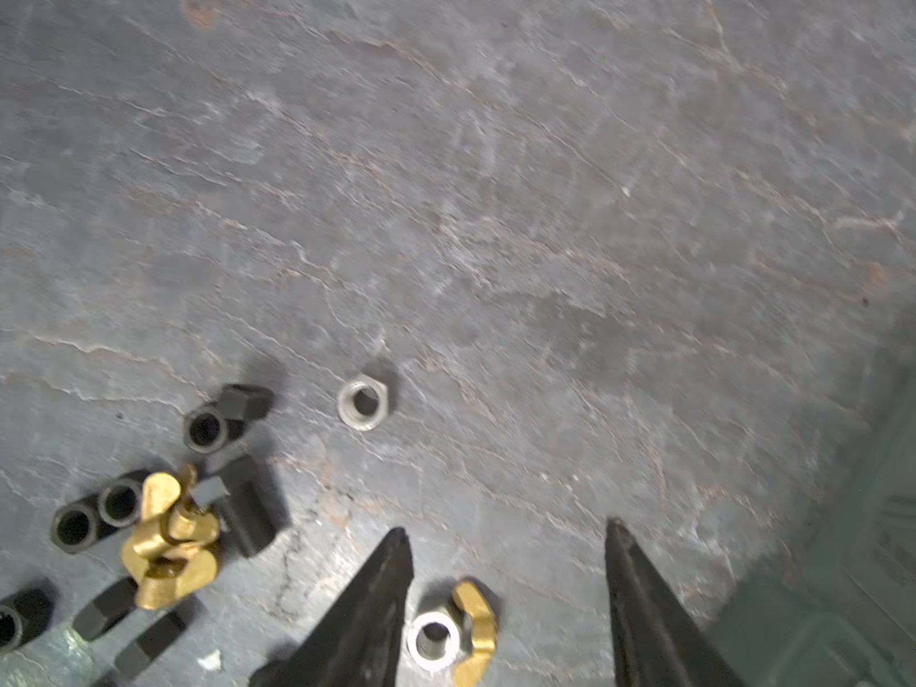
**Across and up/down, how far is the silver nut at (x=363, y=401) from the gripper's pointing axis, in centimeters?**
7 centimeters left; 3 centimeters down

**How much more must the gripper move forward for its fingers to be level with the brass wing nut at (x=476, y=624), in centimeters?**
4 centimeters

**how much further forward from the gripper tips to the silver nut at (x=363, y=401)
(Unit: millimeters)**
98 millimeters

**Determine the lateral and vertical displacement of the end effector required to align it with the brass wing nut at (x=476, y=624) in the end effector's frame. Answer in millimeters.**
15 millimeters left; 107 millimeters down

